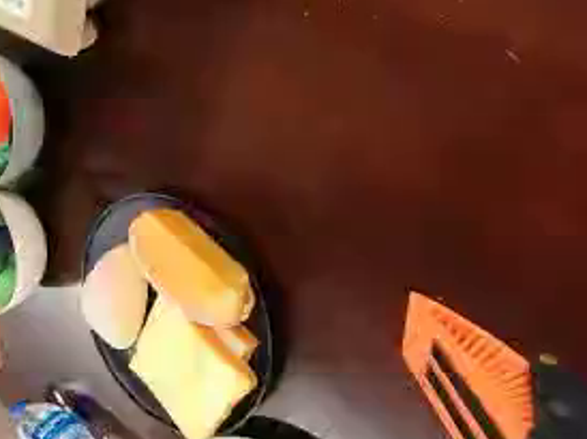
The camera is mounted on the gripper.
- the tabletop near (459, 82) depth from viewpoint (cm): 37
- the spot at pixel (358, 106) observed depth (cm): 41
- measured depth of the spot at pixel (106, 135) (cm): 54
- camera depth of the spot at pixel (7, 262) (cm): 56
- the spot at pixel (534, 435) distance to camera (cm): 13
